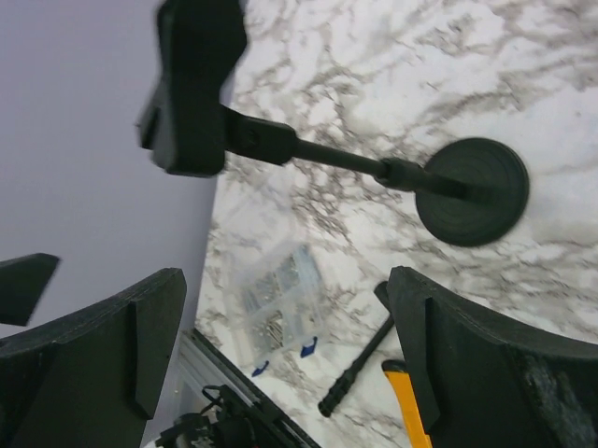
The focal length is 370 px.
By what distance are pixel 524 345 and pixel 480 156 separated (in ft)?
1.08

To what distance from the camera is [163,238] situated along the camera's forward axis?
73.7 centimetres

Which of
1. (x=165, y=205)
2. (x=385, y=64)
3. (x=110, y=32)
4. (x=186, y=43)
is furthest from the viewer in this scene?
(x=165, y=205)

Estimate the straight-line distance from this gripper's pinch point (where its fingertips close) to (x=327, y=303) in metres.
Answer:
0.37

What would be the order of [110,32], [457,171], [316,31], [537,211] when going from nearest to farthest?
[537,211], [457,171], [316,31], [110,32]

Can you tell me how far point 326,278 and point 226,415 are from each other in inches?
13.26

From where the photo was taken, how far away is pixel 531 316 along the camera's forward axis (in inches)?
12.75

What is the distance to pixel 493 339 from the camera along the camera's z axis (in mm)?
73

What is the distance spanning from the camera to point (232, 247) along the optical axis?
27.11 inches

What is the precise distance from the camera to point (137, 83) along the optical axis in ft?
2.13

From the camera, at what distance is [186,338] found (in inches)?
31.84

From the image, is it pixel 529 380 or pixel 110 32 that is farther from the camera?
pixel 110 32

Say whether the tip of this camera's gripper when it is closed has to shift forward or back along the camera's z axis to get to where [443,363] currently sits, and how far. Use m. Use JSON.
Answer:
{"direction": "back", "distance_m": 0.055}

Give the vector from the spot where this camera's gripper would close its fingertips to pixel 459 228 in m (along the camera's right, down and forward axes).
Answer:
(0.163, -0.017, 0.214)

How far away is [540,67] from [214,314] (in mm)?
641

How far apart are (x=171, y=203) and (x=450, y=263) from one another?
550mm

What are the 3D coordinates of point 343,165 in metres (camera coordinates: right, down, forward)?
(0.027, -0.039, 0.239)

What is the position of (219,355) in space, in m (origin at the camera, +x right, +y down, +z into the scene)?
(-0.159, 0.249, 0.706)

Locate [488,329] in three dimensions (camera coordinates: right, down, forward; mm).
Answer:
(41, 23, 80)

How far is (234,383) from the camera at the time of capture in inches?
25.96

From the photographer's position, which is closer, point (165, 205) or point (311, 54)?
point (311, 54)

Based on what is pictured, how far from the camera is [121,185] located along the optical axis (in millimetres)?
665

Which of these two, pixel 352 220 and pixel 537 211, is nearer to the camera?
pixel 537 211

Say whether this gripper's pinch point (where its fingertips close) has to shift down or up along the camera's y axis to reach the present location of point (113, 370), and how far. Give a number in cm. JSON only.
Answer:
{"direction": "down", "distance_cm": 1.7}

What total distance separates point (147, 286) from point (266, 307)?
482 millimetres

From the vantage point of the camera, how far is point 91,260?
0.66 meters

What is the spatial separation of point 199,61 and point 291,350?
0.47 meters
